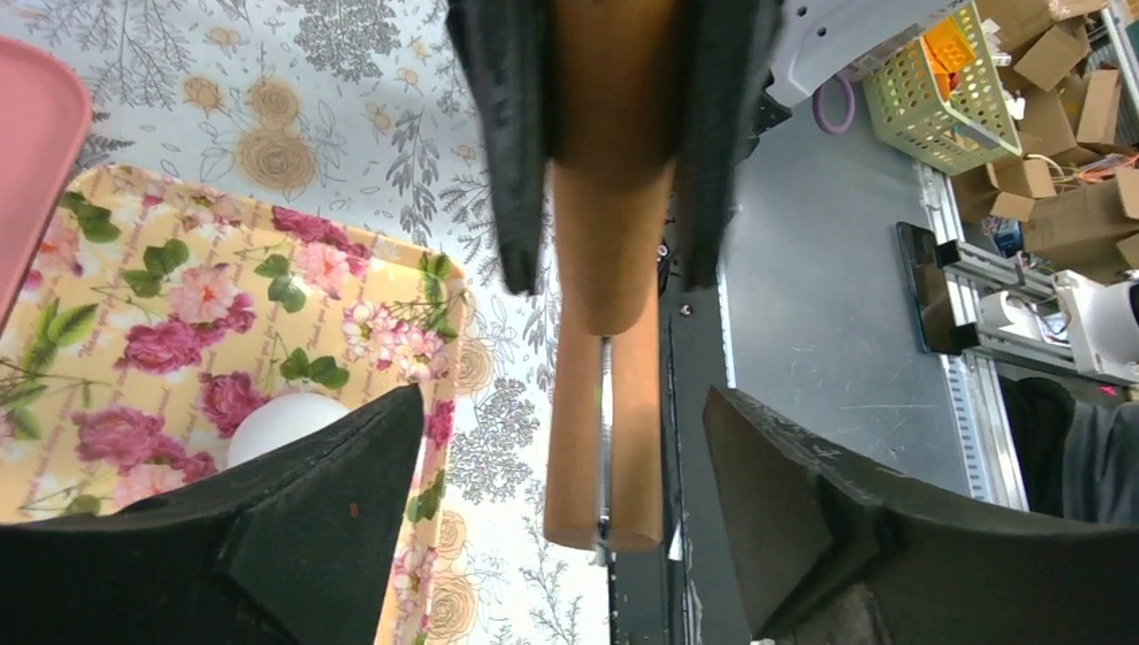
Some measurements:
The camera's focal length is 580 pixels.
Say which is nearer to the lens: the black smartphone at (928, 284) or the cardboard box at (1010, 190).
Comparing the black smartphone at (928, 284) and the cardboard box at (1010, 190), the smaller distance from the camera belongs to the black smartphone.
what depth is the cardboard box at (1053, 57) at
The cardboard box at (1053, 57) appears at a camera distance of 253.9 centimeters.
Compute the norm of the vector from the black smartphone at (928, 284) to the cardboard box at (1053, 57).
Measured point to point, the black smartphone at (928, 284) and the cardboard box at (1053, 57) are 277.8 centimeters apart.
